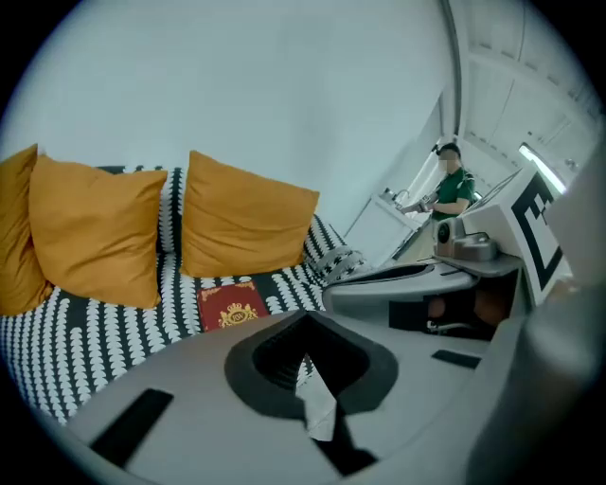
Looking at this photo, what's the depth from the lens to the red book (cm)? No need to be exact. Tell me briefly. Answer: 34 centimetres from the camera.
